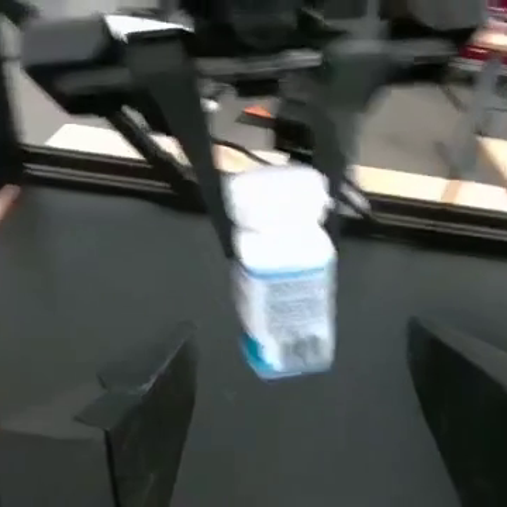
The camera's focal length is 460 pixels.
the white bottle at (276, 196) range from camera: 17.6 cm
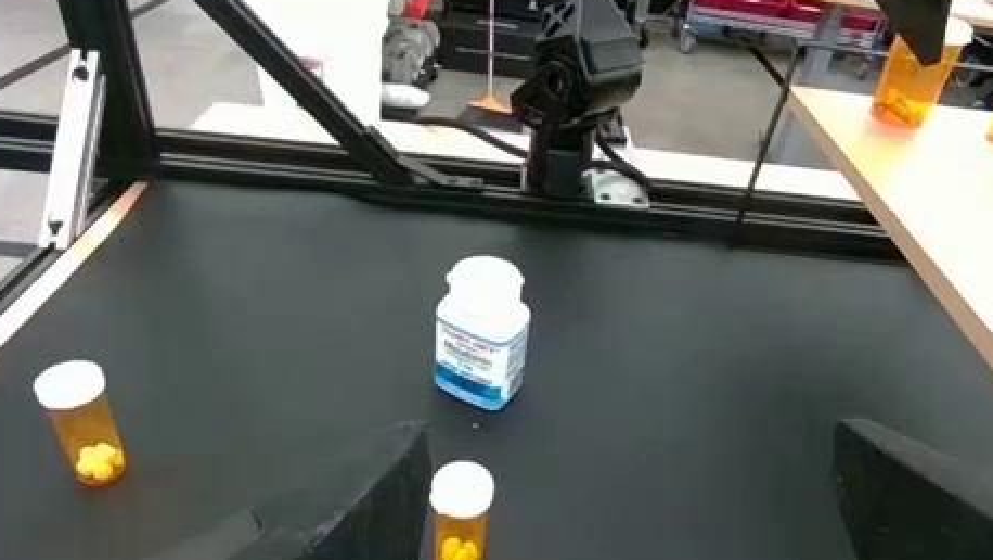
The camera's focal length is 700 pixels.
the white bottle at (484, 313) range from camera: 39.0 cm
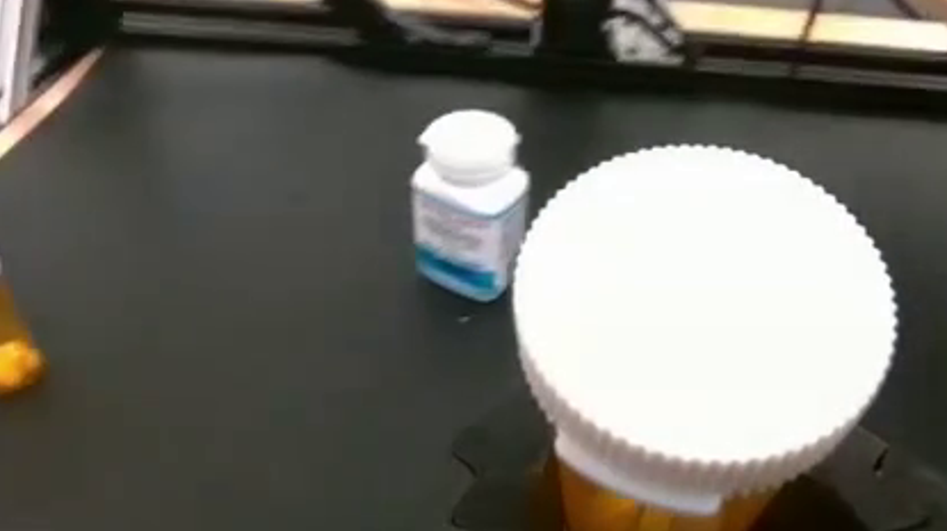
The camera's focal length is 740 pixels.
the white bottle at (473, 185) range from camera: 33.7 cm
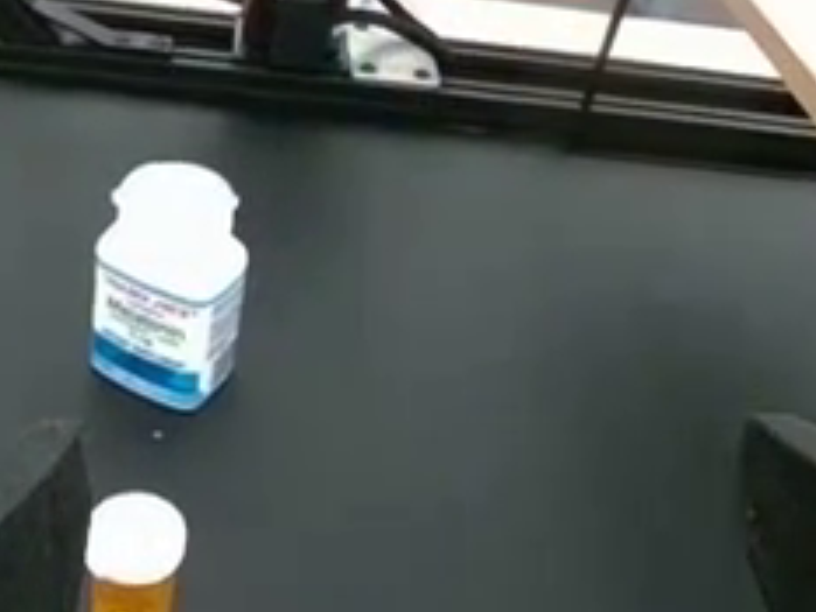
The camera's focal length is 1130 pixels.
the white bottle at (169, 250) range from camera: 39.1 cm
